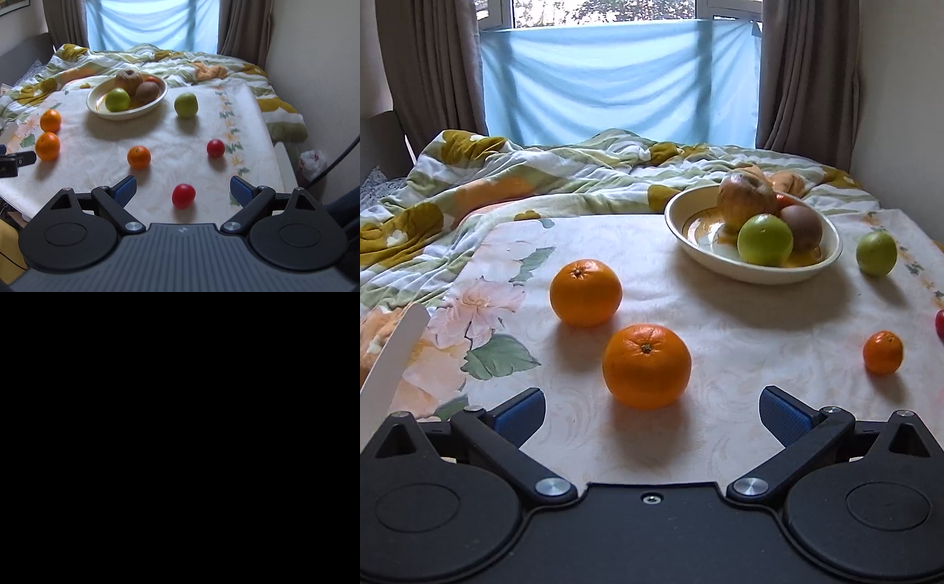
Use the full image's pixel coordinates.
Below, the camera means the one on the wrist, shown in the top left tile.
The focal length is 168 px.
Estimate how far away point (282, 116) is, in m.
0.504
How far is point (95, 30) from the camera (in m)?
1.257
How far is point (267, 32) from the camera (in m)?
1.007
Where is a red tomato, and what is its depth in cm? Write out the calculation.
Pixel: (183, 196)
Opposite edges: (172, 192), (193, 201)
Apparent size = sqrt((193 - 172)^2 + (201 - 192)^2) = 23 px
Real size: about 2.8 cm
Depth = focal length * real size / apparent size = 168 * 2.8 / 23 = 20.5 cm
